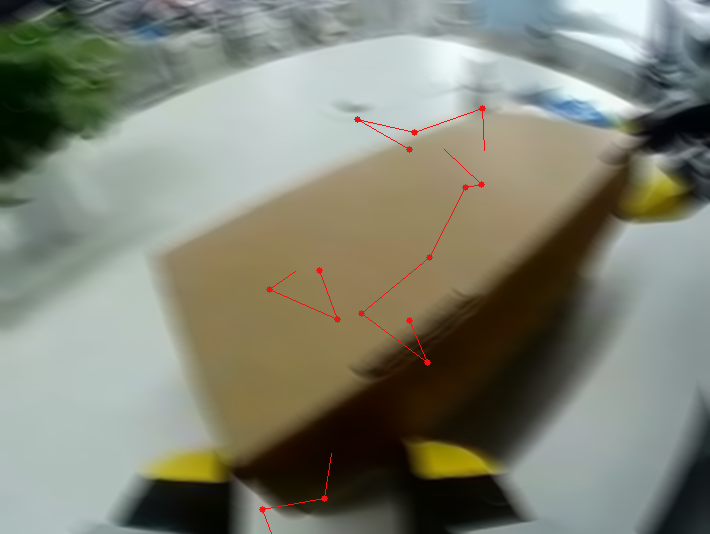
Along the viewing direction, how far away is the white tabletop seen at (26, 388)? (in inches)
About 8.4 inches.
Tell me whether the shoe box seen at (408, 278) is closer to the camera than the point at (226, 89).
Yes.
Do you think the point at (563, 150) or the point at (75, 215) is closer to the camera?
The point at (563, 150).
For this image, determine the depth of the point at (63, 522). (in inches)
About 5.4 inches.
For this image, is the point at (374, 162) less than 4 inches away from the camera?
No.
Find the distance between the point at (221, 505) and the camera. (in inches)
About 2.6 inches.
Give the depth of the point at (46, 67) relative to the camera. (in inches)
About 10.3 inches.
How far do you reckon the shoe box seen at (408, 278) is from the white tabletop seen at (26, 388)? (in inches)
About 13.8 inches.
